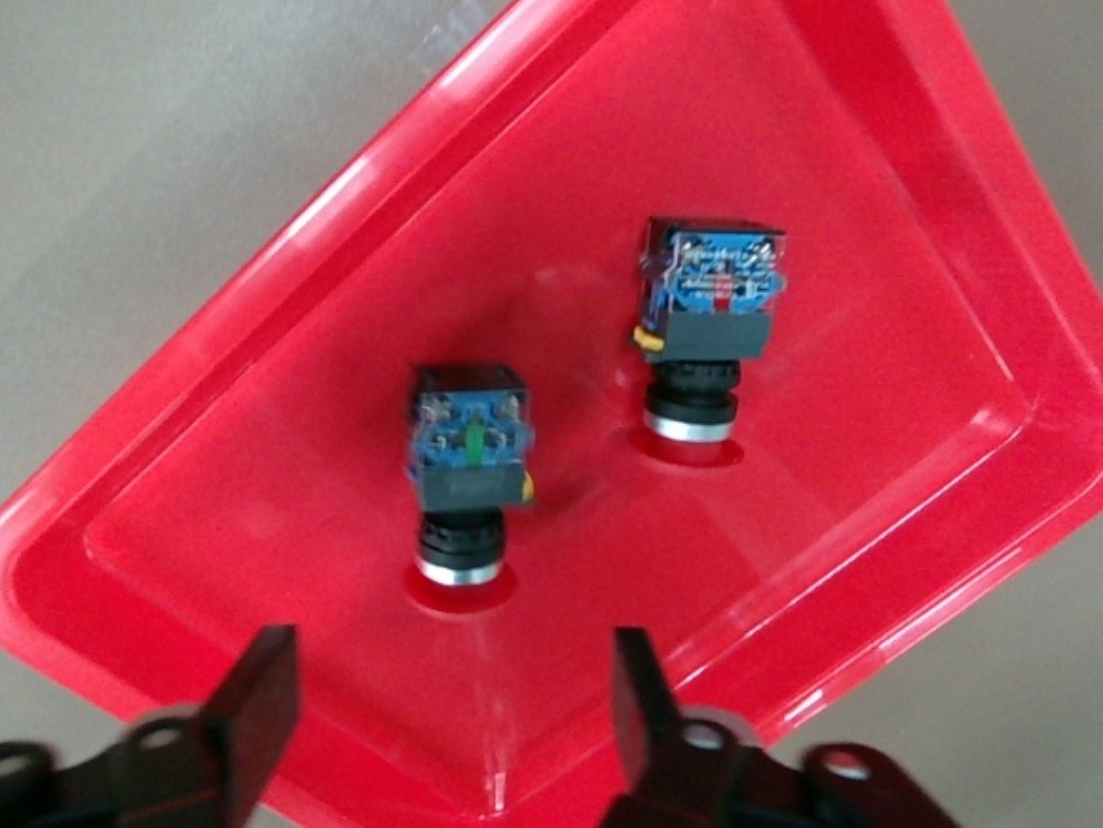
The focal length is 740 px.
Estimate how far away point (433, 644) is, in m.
0.286
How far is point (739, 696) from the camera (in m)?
0.302
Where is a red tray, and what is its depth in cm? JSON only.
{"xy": [836, 105], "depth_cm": 22.4}
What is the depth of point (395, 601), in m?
0.276
